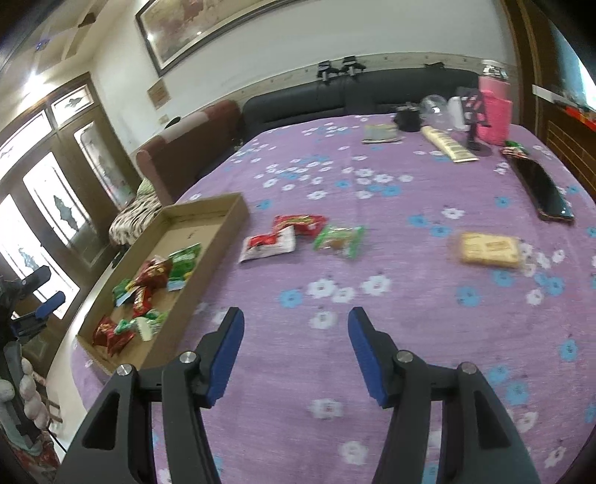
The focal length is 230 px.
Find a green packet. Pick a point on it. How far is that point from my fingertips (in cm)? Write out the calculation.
Where the fingertips would meet: pixel (298, 315), depth ~ 12.9 cm
Green packet: pixel (339, 238), depth ~ 22.6 cm
Forward = object depth - fingertip depth = 22.6 - 12.9 = 9.7 cm
Right of the fingertips ~ 4.1 cm
Down from the fingertips ~ -5.1 cm
Straight-line distance = sqrt(forward**2 + right**2 + down**2) = sqrt(9.7**2 + 4.1**2 + (-5.1)**2) = 11.7 cm
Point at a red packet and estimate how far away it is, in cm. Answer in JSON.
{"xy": [302, 222], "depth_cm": 25.7}
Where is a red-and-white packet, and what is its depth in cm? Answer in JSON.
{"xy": [268, 243], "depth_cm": 24.7}
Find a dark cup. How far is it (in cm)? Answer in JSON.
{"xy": [407, 118], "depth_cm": 39.7}
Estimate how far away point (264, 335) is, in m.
0.188
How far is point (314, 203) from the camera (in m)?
0.309
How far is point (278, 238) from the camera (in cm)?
24.6
